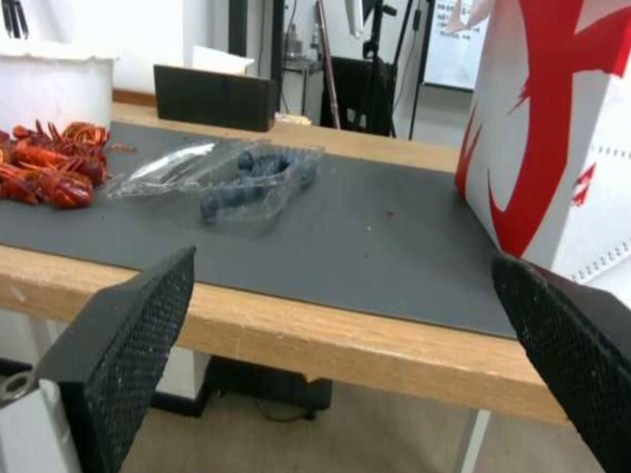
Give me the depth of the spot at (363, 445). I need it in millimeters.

Around 1151 millimeters.

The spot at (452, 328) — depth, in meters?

0.244 meters from the camera.

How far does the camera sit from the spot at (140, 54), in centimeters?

The spot at (140, 54) sits about 81.0 centimeters away.

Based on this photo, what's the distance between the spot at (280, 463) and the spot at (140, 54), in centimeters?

About 91.6 centimeters, straight-line.

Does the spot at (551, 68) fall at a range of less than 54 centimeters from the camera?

Yes

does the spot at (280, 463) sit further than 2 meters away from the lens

No

